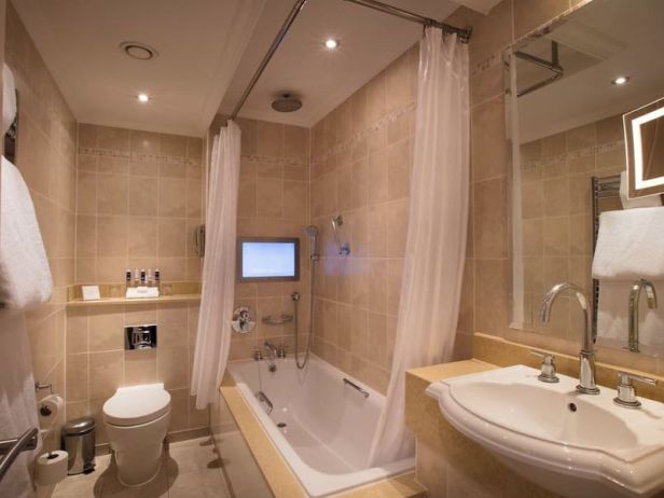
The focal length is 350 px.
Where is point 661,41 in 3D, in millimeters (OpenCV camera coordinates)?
(942, -594, 1020)

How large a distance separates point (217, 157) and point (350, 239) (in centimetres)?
105

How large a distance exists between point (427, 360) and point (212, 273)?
4.67 ft

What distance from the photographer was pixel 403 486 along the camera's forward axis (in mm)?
1312

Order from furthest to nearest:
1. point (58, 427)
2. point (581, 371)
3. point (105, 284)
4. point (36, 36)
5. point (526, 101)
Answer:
point (105, 284)
point (58, 427)
point (36, 36)
point (526, 101)
point (581, 371)

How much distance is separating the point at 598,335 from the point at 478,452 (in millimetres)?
536

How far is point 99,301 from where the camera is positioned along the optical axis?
2.44 m

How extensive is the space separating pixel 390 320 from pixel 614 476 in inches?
55.1

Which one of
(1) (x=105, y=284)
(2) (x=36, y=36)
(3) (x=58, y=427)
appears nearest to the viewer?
(2) (x=36, y=36)

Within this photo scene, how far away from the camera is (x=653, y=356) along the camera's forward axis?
1.00 meters

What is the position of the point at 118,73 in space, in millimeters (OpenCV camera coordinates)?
(-1249, -1021, 2031)

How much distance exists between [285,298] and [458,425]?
2.17 m

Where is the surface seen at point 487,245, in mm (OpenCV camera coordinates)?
(649, -16, 1477)

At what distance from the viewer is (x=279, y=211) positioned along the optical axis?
2.93m

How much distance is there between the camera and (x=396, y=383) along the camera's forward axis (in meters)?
1.43

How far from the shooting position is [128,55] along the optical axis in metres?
1.84

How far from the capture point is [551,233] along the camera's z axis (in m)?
1.28

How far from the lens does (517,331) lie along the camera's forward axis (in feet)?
4.49

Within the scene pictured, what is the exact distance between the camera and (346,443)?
2.23 m

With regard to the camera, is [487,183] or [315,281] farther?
[315,281]

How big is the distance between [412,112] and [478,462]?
1.61 meters

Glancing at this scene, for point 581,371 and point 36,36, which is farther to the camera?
point 36,36

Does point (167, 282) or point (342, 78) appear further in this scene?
point (167, 282)
